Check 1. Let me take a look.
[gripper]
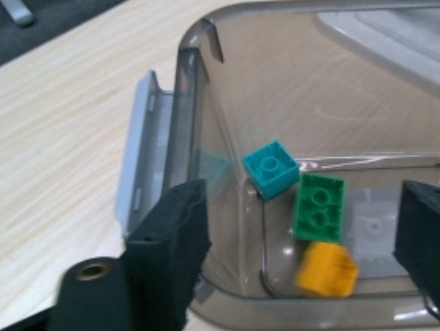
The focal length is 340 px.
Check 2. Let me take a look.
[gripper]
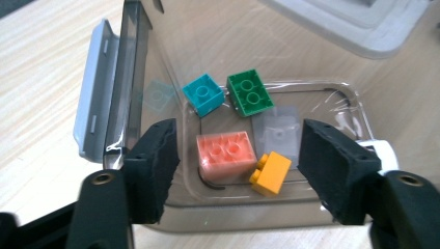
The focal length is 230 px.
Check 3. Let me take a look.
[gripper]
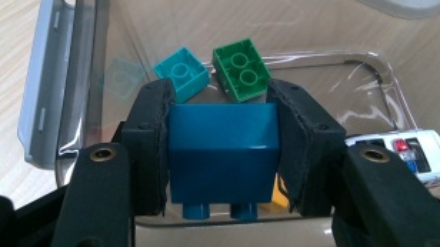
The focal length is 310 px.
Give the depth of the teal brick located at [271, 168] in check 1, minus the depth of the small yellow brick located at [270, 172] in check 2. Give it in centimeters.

6.9

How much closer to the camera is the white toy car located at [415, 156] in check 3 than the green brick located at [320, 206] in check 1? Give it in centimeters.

5.4

